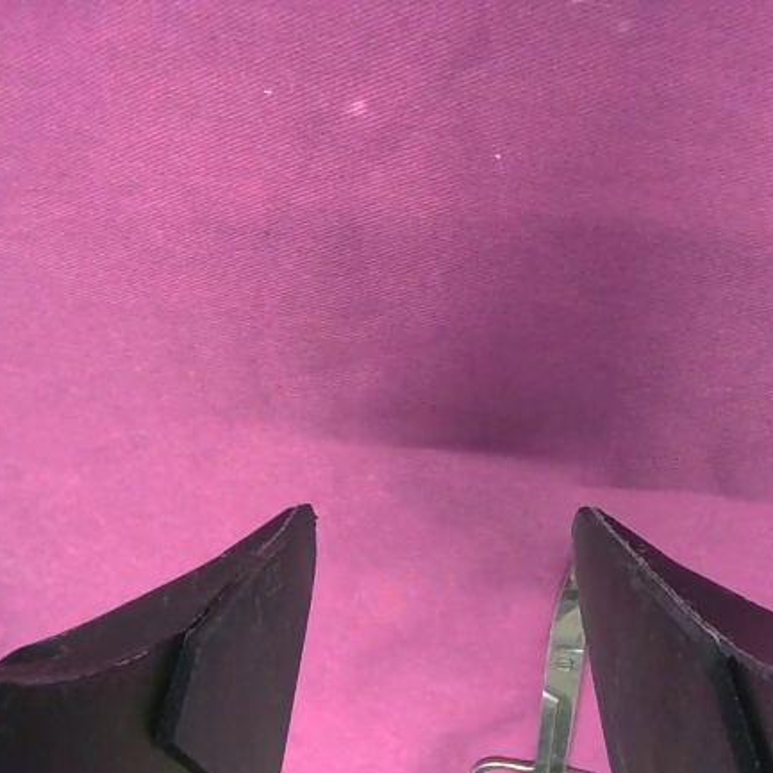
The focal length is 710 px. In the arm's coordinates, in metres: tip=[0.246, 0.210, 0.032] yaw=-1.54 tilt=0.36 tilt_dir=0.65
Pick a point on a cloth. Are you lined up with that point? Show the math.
Cloth: at (457, 272)
Where the gripper would land: (463, 466)
Gap right in the image ≈ -0.001 m
Gap up in the image ≈ 0.048 m
Image right, in the arm's axes = (cos(yaw), sin(yaw)) = (cos(-1.54), sin(-1.54)) = (0.031, -1.000)
Image up, in the arm's axes = (-sin(yaw), cos(yaw)) = (1.000, 0.031)
Move = gap right × image right + gap up × image up = -0.001 × (0.031, -1.000) + 0.048 × (1.000, 0.031) = (0.048, 0.002) m
Target = tip + move = (0.246, 0.210) + (0.048, 0.002) = (0.294, 0.212) m
Length of the move = √(0.048² + 0.002²) = 0.048 m
Lined up (within 0.02 m)? 0.048 ≥ 0.02, so no
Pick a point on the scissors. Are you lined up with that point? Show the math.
Scissors: at (548, 772)
Where the gripper would land: (463, 466)
Gap right in the image ≈ 0.029 m
Gap up in the image ≈ -0.128 m
Image right, in the arm's axes = (cos(yaw), sin(yaw)) = (cos(-1.54), sin(-1.54)) = (0.031, -1.000)
Image up, in the arm's axes = (-sin(yaw), cos(yaw)) = (1.000, 0.031)
Move = gap right × image right + gap up × image up = 0.029 × (0.031, -1.000) + (-0.128) × (1.000, 0.031) = (-0.127, -0.033) m
Target = tip + move = (0.246, 0.210) + (-0.127, -0.033) = (0.119, 0.177) m
Length of the move = √((-0.127)² + (-0.033)²) = 0.131 m
Lined up (within 0.02 m)? 0.131 ≥ 0.02, so no
